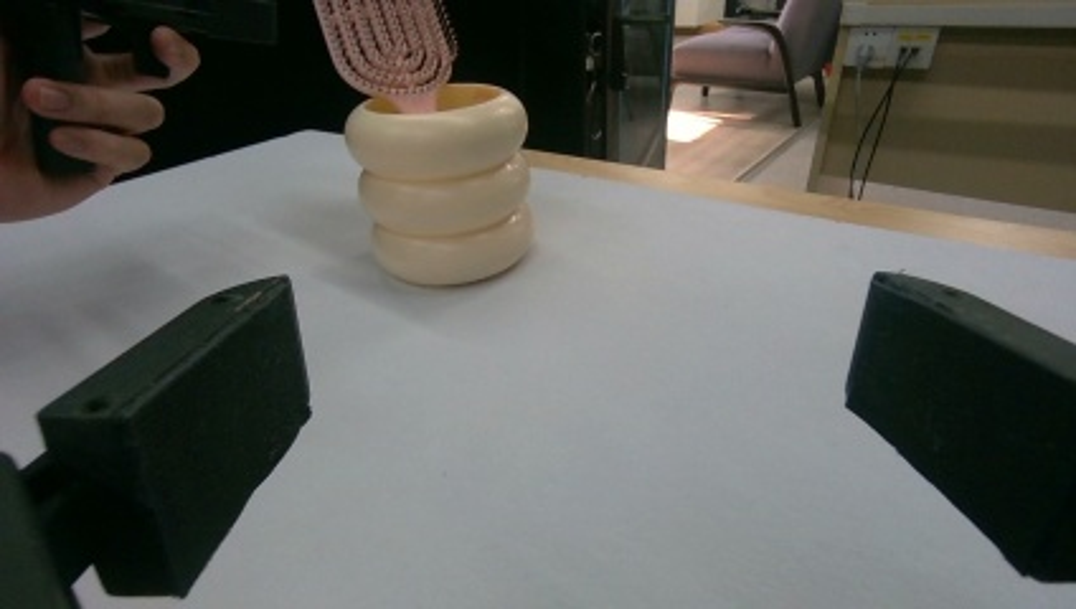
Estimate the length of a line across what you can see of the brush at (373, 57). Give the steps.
Physical span ≈ 6.9 cm
Edge pixels: (331, 57), (452, 57)
Span in the image = 452 − 331 = 121 px
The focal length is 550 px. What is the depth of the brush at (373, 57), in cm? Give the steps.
Distance from the camera = focal length × physical span / span in the image = 550 × 6.9 / 121 = 31.4 cm
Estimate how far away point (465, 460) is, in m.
0.21
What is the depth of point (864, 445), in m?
0.21
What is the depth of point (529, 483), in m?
0.20
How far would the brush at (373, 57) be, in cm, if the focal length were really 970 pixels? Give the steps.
Distance from the camera = focal length × physical span / span in the image = 970 × 6.9 / 121 = 55.3 cm
